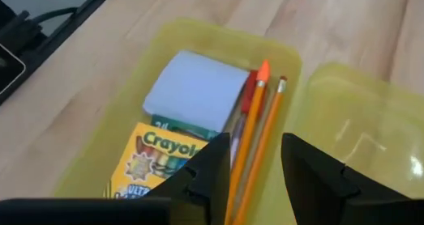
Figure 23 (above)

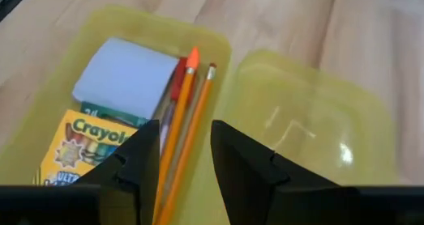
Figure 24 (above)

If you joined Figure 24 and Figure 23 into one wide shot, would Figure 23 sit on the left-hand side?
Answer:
yes
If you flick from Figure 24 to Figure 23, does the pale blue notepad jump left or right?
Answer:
right
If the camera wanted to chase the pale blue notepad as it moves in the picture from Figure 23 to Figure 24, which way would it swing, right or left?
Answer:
left
